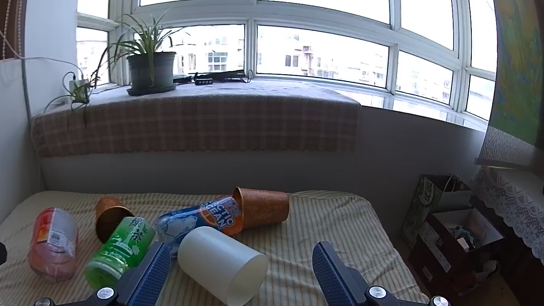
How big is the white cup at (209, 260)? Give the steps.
Actual size ~ 11.0 cm
Edge pixels: (179, 245), (259, 287)
Size in pixels = sqrt((259 - 179)**2 + (287 - 245)**2) = 90 px
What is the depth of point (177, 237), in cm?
30.5
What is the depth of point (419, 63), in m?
1.110
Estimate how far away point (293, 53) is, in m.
1.144
